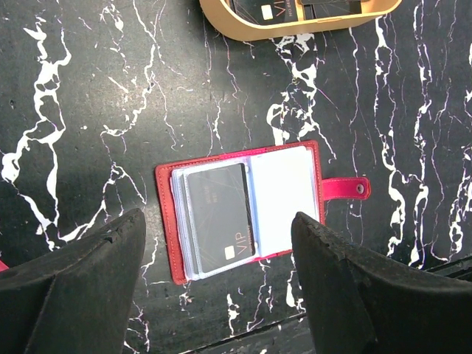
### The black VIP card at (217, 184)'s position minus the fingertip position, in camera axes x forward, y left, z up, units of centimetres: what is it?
[11.7, 0.1, 1.4]

